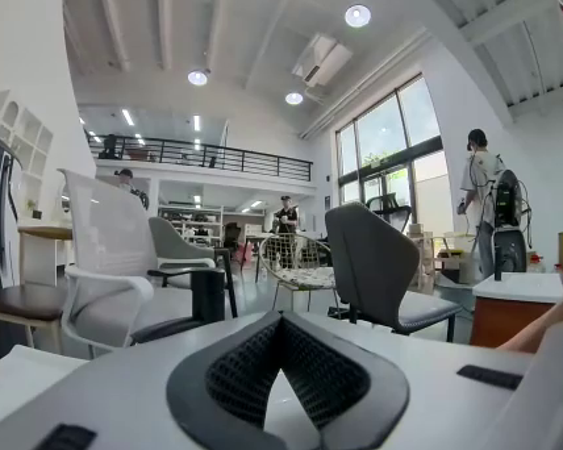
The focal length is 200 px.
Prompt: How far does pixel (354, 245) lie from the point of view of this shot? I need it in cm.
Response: 67.7

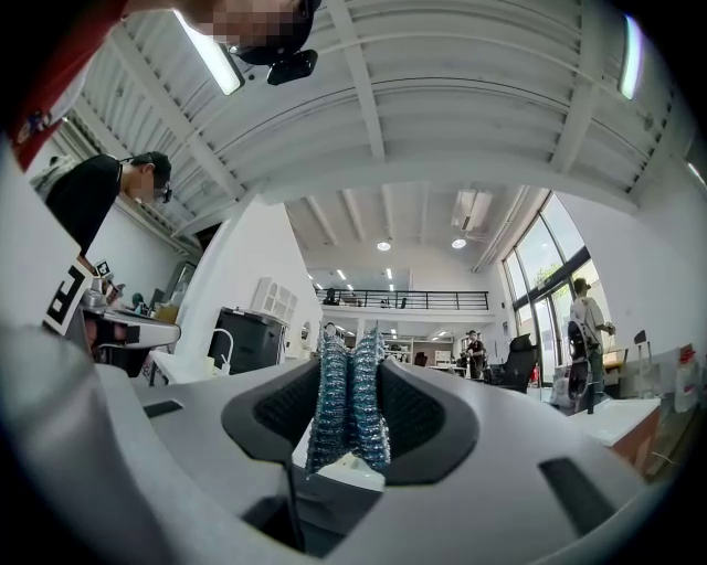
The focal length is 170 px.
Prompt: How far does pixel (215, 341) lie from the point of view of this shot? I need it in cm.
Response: 117.4

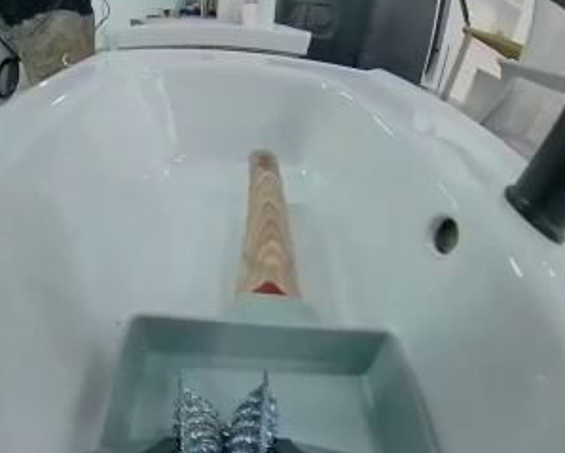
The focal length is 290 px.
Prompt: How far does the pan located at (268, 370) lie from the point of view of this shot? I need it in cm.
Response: 15.3

